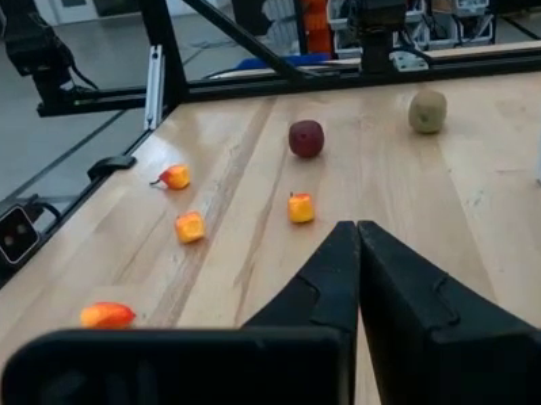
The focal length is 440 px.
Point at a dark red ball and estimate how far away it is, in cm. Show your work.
Location: (304, 133)
Edges: (306, 121), (306, 157)
Size in pixels = 157 - 121 = 36 px
True size ≈ 4.4 cm
Depth = focal length * true size / size in pixels = 440 * 4.4 / 36 = 53.8 cm
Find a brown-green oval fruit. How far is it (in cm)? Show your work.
Location: (427, 109)
Edges: (423, 133), (432, 91)
Size in pixels = sqrt((432 - 423)^2 + (133 - 91)^2) = 43 px
True size ≈ 5.4 cm
Depth = focal length * true size / size in pixels = 440 * 5.4 / 43 = 55.3 cm
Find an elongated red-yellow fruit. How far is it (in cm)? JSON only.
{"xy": [102, 316], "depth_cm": 31.5}
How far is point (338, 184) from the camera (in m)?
0.476
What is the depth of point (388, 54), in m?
0.733
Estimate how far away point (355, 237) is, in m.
0.093
